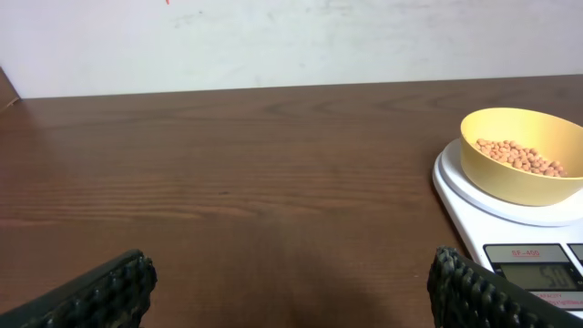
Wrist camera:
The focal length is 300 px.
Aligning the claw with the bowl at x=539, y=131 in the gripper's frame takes 27 centimetres to the right and 4 centimetres down.
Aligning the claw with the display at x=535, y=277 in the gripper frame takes 19 centimetres to the right and 11 centimetres down.
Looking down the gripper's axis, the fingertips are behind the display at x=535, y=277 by 10 centimetres.
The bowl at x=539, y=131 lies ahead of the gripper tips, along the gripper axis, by 23 centimetres.
